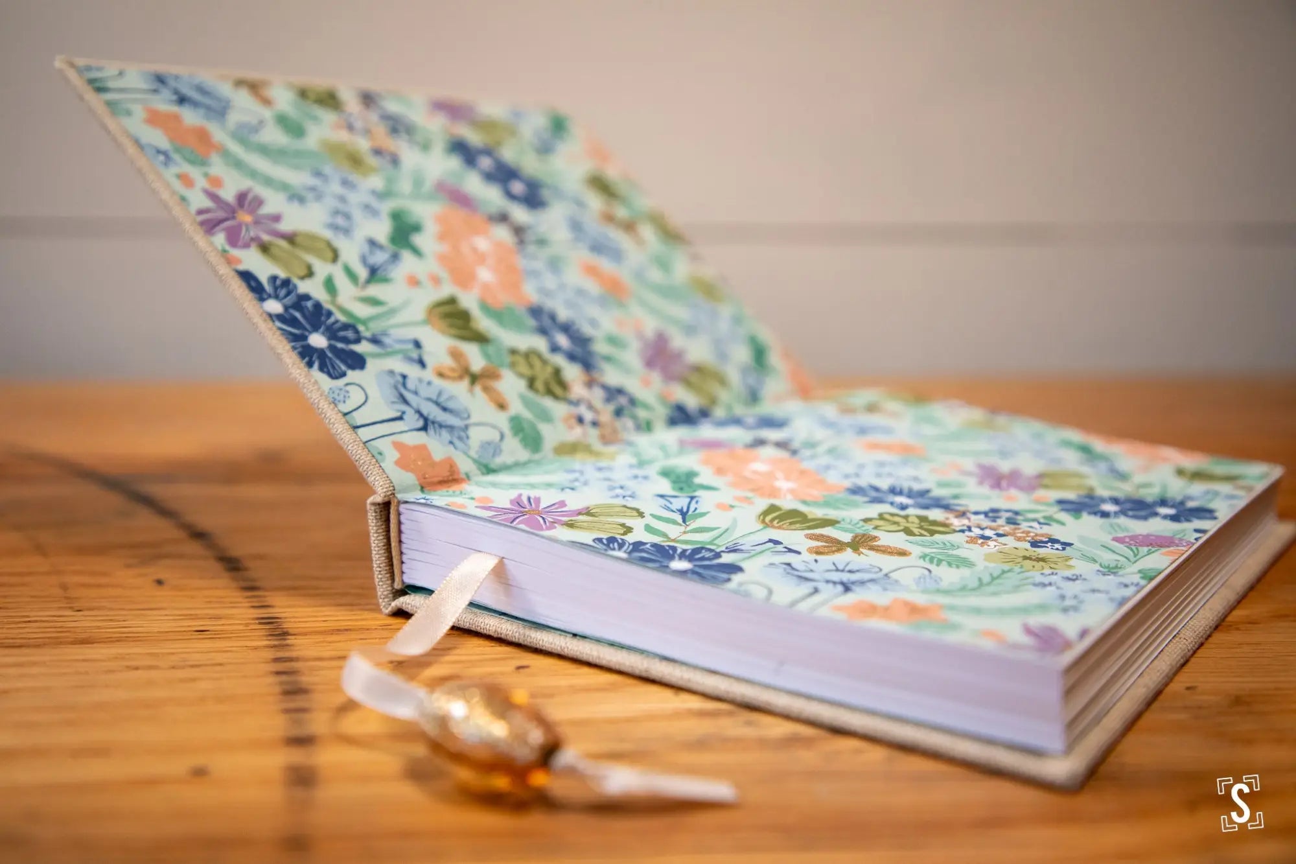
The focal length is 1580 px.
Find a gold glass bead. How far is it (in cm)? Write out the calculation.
Pixel: (490, 737)
Opposite edges: (426, 695), (547, 773)
Apparent span = √((547 - 426)² + (773 - 695)²) = 144 px
Physical span ≈ 2.7 cm
Distance from the camera = focal length × physical span / apparent span = 1580 × 2.7 / 144 = 29.6 cm
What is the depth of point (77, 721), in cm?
32.7
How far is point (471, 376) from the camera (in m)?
0.421
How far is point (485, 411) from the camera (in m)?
0.413
